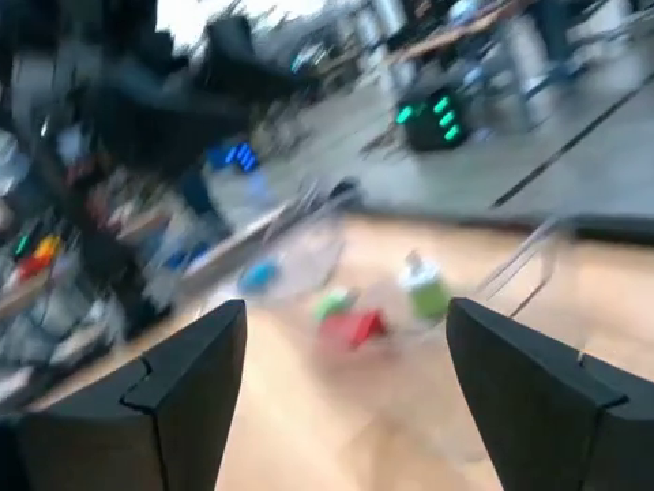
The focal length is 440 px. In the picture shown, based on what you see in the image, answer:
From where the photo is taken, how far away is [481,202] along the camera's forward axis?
2546mm

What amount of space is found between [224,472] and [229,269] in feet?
1.502

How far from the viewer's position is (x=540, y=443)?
0.072m

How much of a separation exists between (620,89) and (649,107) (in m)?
0.508

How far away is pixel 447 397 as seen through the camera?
318 millimetres

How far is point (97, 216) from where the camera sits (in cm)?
64.5

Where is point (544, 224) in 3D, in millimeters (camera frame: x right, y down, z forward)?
(221, -22, 457)

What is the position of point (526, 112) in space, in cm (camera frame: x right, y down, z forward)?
(139.0, -92.8, 311.8)

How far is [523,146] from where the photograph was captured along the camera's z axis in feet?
9.769

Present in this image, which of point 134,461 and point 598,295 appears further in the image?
point 598,295

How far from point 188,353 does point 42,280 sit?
1986mm

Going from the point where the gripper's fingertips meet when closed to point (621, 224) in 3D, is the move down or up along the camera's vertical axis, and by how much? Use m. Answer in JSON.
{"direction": "up", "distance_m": 0.036}

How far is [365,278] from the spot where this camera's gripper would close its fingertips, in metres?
0.420

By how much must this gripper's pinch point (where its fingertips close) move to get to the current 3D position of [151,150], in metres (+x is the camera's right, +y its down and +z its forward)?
(-0.109, -0.073, 0.145)

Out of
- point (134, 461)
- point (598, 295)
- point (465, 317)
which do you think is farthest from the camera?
point (598, 295)

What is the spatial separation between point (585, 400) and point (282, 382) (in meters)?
0.381

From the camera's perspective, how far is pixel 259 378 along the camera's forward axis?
1.453 ft

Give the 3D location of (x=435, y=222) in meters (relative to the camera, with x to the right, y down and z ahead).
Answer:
(0.139, -0.029, 0.576)

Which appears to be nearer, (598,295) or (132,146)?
(132,146)

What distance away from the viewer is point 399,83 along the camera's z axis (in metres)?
3.600

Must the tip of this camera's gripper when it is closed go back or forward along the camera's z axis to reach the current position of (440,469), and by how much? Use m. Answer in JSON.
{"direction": "forward", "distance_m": 0.160}

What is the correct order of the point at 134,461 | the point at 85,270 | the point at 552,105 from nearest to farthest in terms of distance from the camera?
the point at 134,461 < the point at 85,270 < the point at 552,105

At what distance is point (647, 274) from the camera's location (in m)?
0.337

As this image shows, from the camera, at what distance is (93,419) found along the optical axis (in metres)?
0.045

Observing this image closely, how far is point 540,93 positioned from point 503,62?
65.1 centimetres

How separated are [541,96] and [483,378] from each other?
4012 millimetres

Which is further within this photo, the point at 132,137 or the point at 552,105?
the point at 552,105
